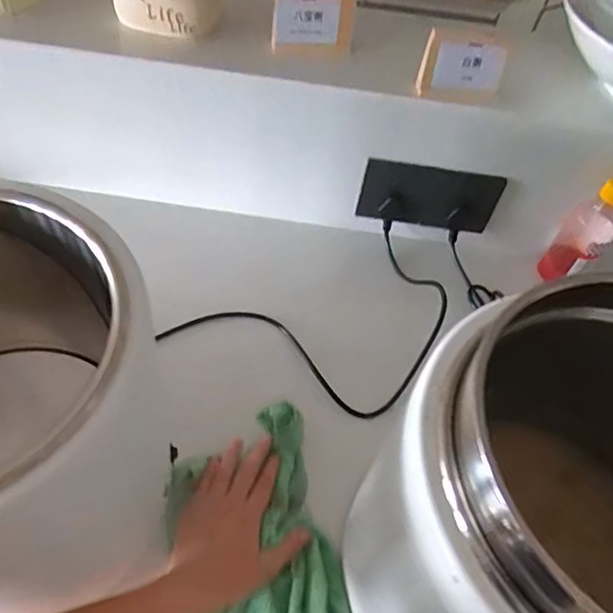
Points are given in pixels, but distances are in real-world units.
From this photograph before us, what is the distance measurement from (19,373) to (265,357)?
10.15 inches

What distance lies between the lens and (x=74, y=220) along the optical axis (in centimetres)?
40.0

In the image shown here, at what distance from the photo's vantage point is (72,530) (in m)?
0.474

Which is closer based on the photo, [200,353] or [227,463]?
[227,463]

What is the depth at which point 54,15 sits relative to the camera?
654 millimetres

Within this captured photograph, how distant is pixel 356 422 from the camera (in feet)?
2.023

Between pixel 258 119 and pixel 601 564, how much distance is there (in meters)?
0.577

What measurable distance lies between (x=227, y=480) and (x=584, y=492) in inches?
12.31

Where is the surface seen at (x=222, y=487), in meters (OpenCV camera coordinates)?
(-0.079, 0.171, 0.530)

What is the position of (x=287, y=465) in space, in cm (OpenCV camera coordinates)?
(-1.9, 15.7, 55.7)

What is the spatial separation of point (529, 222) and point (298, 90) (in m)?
0.348

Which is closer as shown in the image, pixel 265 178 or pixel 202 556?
pixel 202 556

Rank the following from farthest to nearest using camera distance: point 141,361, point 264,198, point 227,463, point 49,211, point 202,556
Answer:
point 264,198 > point 141,361 > point 227,463 > point 202,556 > point 49,211

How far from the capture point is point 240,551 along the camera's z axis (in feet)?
1.583

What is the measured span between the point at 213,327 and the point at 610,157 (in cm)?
52.6

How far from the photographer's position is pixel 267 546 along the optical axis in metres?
0.493

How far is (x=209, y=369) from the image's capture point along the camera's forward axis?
64.1 centimetres

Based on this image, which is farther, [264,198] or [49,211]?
[264,198]

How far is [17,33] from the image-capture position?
24.98 inches

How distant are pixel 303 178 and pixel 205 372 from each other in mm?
308

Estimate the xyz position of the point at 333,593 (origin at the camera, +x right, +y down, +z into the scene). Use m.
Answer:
(0.023, 0.248, 0.487)

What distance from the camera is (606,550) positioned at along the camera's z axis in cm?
44.9

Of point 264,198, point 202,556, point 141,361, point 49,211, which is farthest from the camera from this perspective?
point 264,198
